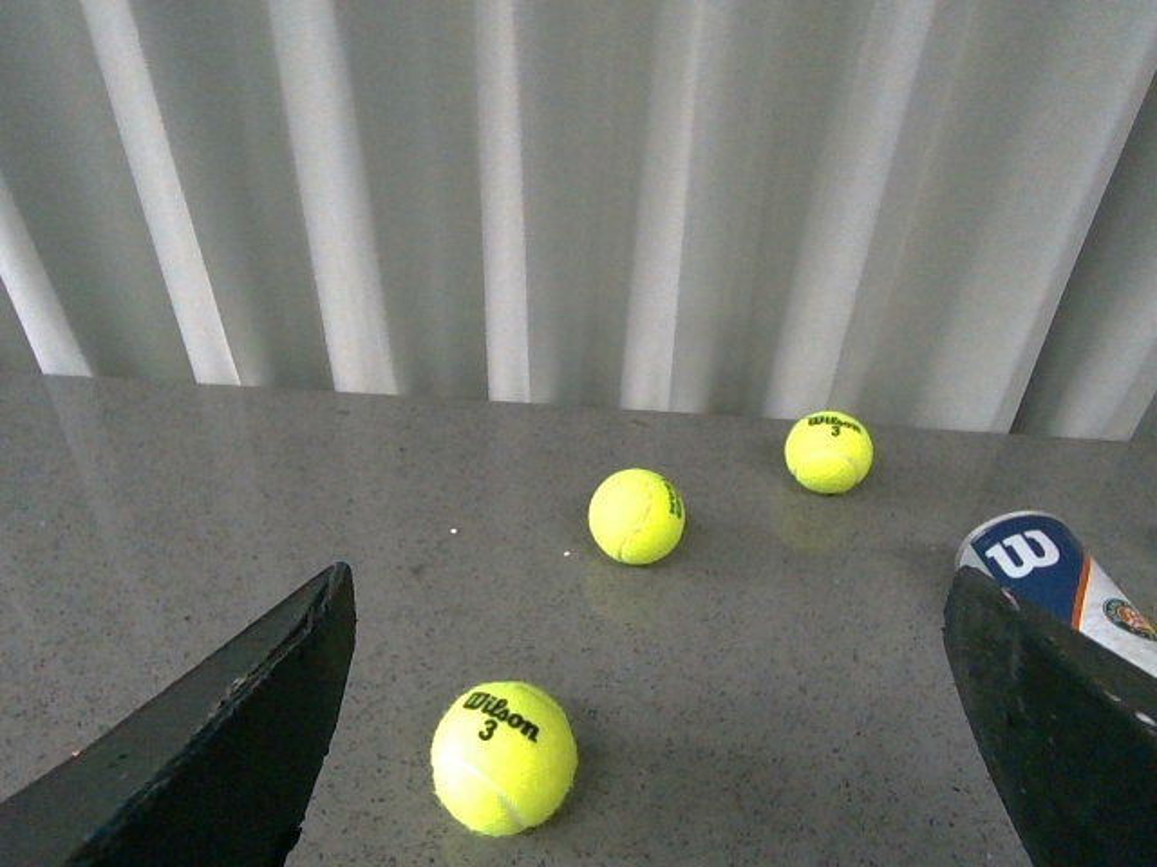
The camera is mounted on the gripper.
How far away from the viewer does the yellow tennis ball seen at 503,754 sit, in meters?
About 0.322 meters from the camera.
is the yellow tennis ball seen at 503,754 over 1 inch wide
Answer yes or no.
yes
